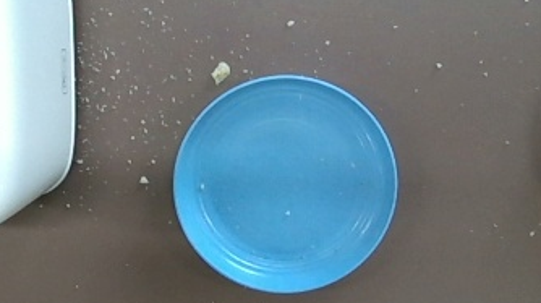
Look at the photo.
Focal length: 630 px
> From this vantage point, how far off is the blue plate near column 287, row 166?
The depth is 569 mm.
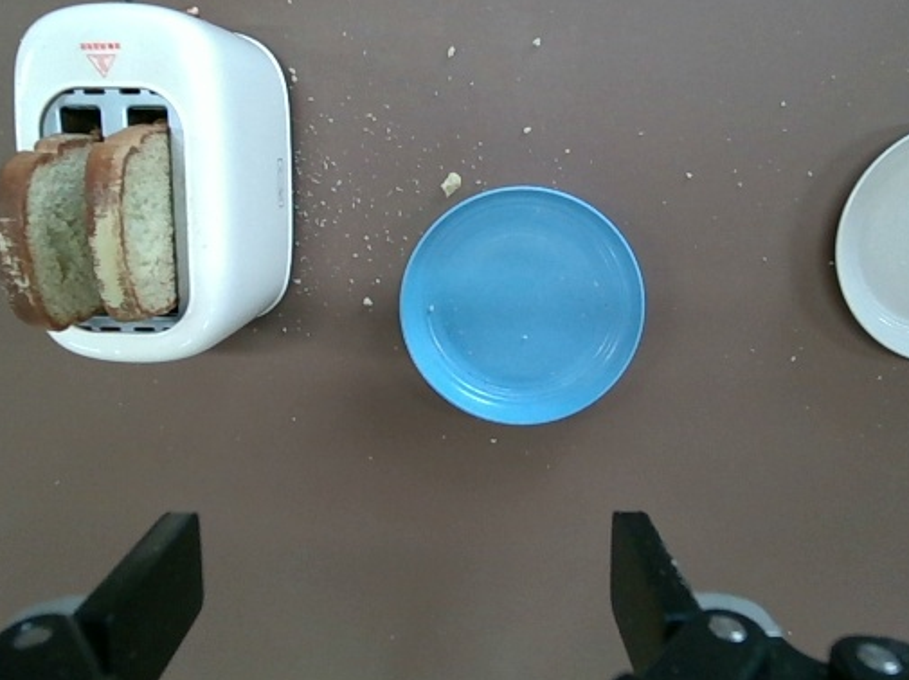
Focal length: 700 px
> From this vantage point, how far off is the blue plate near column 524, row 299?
The depth is 581 mm.
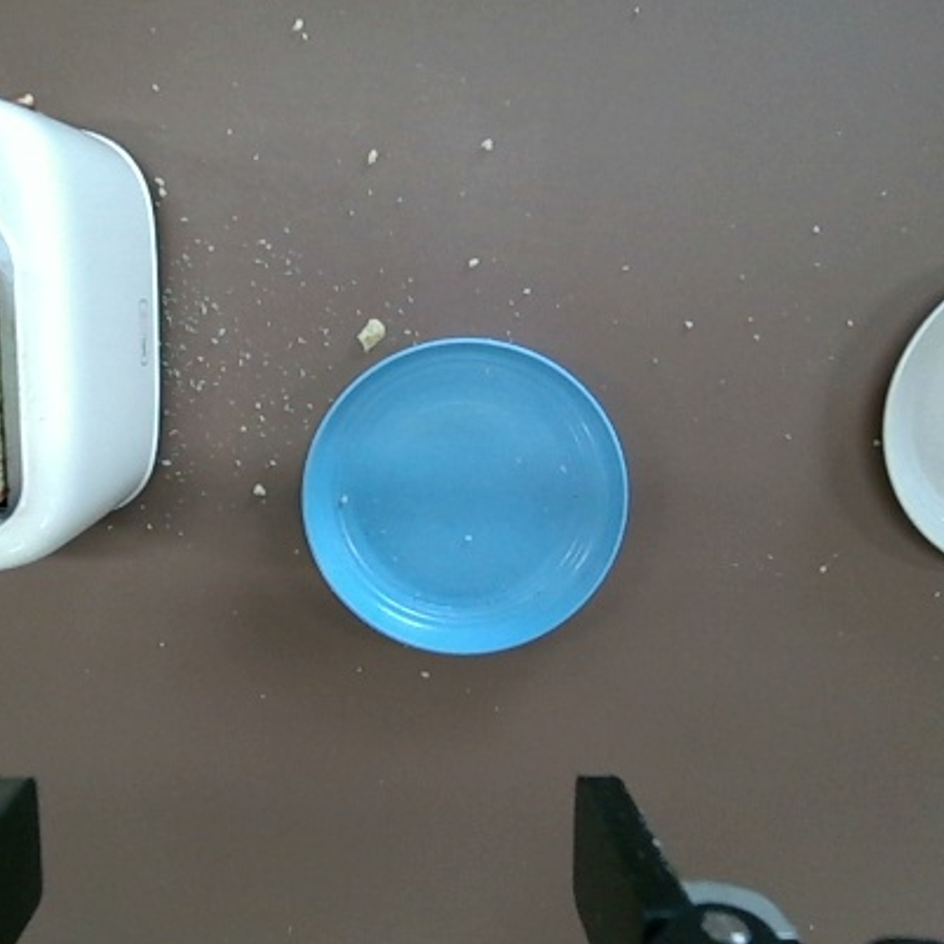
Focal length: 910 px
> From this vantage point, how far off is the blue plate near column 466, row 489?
The depth is 570 mm.
